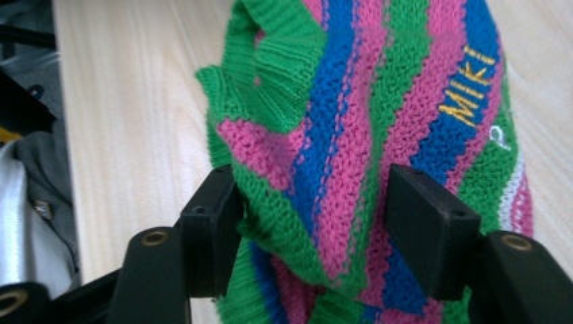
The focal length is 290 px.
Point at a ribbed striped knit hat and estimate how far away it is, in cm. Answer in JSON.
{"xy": [365, 127], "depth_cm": 8.6}
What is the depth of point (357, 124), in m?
0.09
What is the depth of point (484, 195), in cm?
9.3
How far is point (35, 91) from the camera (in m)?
1.06
